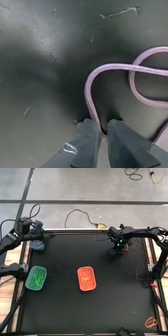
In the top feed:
### Need depth of the point at [66, 4] from the camera.
1. 2.9 cm 2. 4.8 cm 3. 7.9 cm
3

### Need depth of the point at [1, 134] from the camera.
1. 9.5 cm 2. 20.7 cm 3. 44.7 cm
1

### Need depth of the point at [83, 13] from the camera.
1. 8.0 cm 2. 22.4 cm 3. 13.4 cm 4. 37.5 cm
1

### Need depth of the point at [27, 122] from the camera.
1. 4.4 cm 2. 9.4 cm
2

### Need depth of the point at [157, 156] from the camera.
1. 3.2 cm 2. 6.4 cm 3. 4.5 cm
2

### Need depth of the point at [62, 10] from the camera.
1. 8.0 cm 2. 4.4 cm
1

### In this photo, does the point at [76, 152] lie less than 15 cm from the point the shot was taken from?
1. No 2. Yes
2

